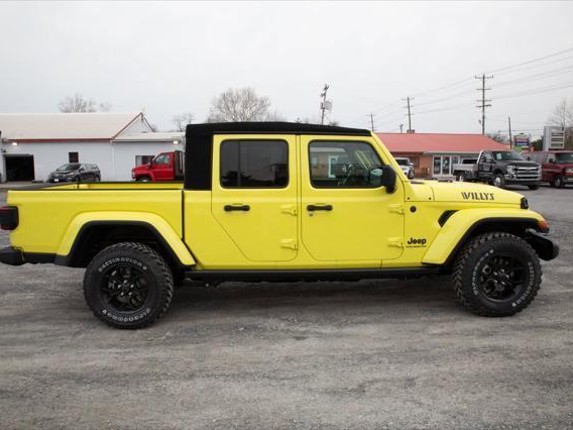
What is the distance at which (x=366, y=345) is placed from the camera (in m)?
4.05

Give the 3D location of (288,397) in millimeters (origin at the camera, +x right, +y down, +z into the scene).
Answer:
(10, 1281, 3216)

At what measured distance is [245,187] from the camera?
4.56m

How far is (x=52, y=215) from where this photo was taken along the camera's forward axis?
14.7 feet

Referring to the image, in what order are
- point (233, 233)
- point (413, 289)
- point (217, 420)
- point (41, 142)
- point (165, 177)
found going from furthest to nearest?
1. point (41, 142)
2. point (165, 177)
3. point (413, 289)
4. point (233, 233)
5. point (217, 420)

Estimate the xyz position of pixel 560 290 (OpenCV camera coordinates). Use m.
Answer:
(3.36, 0.92, 5.67)

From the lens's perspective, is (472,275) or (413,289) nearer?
(472,275)

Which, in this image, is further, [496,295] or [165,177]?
[165,177]

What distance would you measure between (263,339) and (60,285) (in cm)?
339

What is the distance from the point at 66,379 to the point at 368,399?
2.30 m

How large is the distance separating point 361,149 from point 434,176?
42.9m

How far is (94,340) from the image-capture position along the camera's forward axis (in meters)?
4.22

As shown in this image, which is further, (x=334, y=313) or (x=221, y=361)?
(x=334, y=313)

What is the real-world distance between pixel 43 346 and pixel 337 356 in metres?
2.64

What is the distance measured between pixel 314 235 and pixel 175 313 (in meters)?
1.74

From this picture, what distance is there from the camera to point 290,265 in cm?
459

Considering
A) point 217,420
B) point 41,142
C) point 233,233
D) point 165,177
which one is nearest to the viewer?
point 217,420

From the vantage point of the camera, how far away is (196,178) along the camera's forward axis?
453cm

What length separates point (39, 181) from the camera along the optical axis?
35589 millimetres

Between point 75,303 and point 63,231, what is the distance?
122 centimetres

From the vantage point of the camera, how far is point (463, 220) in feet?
15.2

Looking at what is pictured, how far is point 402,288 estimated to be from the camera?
5804 millimetres

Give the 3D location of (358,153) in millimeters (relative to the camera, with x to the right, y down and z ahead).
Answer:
(739, -625, 4699)
